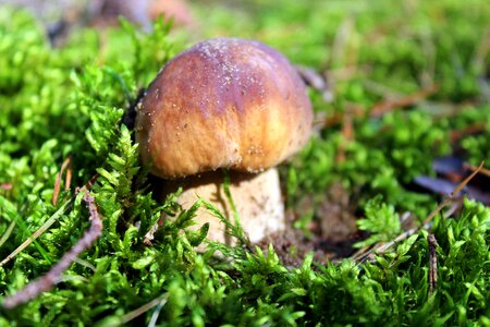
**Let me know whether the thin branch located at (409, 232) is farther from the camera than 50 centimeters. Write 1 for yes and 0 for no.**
0

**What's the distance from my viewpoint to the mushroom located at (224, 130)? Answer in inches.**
7.9 inches

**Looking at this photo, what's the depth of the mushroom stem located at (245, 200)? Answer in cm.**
22.9 centimeters

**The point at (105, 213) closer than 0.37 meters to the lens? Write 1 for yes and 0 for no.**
1

